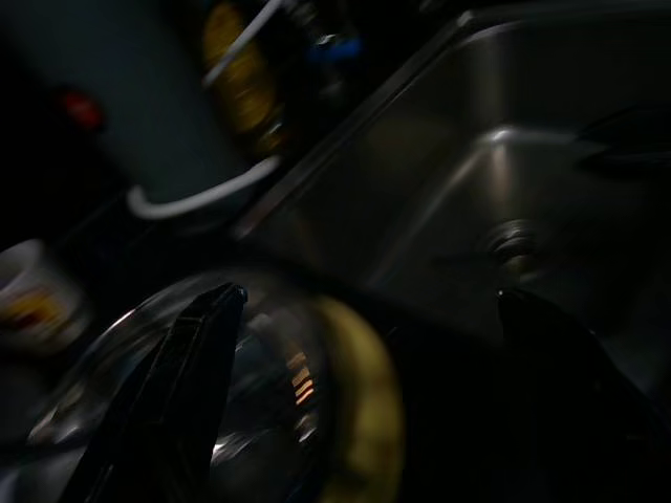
Which is nearer to us in this shot, pixel [80, 398] or pixel [319, 156]? Answer: pixel [80, 398]
Which is nearer to us in this shot, pixel [478, 22] or pixel [185, 457]? Answer: pixel [185, 457]
Which is nearer to us in this shot, pixel [393, 333] or pixel [160, 314]? Answer: pixel [160, 314]
Let me know the depth of pixel [115, 195]. Give it in millimeters. Answer: 483 mm
Measure how far pixel [319, 156] and pixel [478, 22] are from each other. Give it in millimeters. Answer: 358 mm
how far is pixel [393, 333] from pixel [160, 314] in real life
Give it in millimeters. Answer: 137 mm
